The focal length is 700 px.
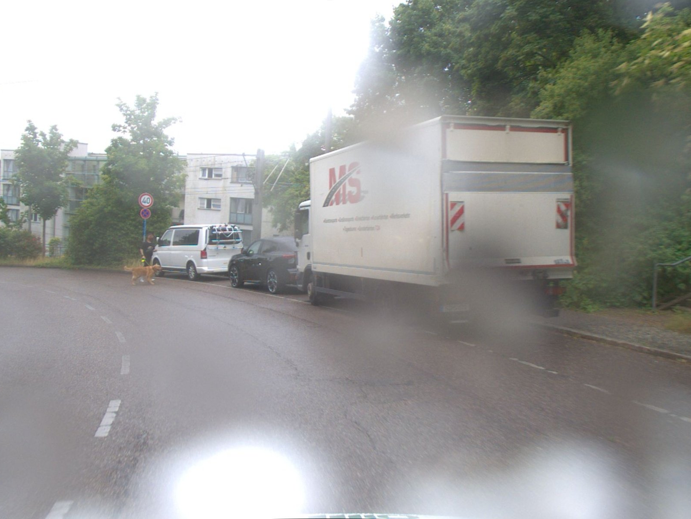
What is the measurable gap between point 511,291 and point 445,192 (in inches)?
82.0

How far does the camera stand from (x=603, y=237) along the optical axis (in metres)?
15.8

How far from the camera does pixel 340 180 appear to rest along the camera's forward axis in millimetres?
14813

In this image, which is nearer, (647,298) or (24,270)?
(647,298)

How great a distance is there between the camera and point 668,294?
14.7 meters

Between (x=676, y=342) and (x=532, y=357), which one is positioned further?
(x=676, y=342)

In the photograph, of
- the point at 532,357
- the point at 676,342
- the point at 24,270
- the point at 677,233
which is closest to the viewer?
the point at 532,357

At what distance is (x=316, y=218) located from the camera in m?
16.2

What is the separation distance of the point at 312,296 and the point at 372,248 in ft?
13.5

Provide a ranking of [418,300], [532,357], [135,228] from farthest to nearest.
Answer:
[135,228] → [418,300] → [532,357]

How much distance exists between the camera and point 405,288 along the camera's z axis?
507 inches

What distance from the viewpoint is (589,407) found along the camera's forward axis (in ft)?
22.0

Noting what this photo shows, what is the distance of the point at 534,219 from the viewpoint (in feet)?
37.5

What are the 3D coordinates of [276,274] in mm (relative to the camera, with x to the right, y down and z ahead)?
(-1968, 419, 19729)

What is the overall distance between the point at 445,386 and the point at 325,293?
9.15 metres

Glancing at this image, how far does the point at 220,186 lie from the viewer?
64.4 meters

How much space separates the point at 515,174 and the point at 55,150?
99.3 feet

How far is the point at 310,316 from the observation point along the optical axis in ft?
48.3

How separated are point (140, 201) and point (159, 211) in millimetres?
1313

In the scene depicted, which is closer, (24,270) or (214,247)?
(214,247)

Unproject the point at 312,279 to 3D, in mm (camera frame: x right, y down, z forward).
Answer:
(-820, 470, 17224)

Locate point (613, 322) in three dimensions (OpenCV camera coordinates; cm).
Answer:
(479, 108, 1260)

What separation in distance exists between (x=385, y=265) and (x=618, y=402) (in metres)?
6.29
